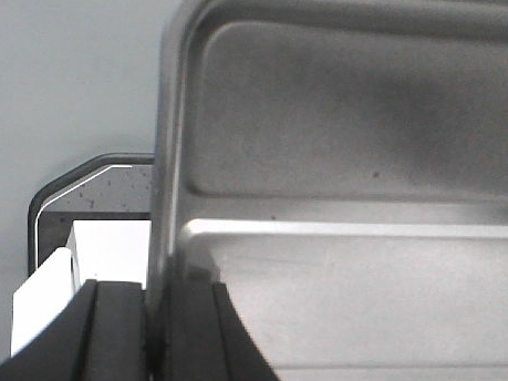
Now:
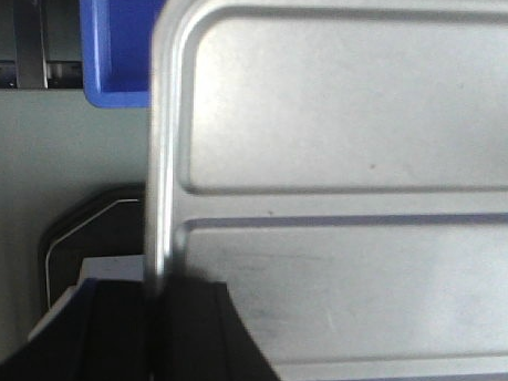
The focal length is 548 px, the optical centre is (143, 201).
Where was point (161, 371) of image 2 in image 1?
on the gripper
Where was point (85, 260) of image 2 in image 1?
[76, 223]
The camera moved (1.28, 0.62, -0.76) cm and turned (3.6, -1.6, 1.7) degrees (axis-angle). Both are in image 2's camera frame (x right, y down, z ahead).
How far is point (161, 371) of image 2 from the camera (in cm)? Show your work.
In image 1: it moves with the camera, so can't triangulate
Depth: about 9.0 cm
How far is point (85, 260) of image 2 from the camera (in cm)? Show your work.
In image 1: (76, 223)
Lens distortion: small
With the camera's turn undone = (76, 223) rotated by (-3.6, 1.6, -1.7) degrees = (92, 259)
Parallax in x = 92 - 85 = 7 px, too small to triangulate
Depth: about 90.3 cm
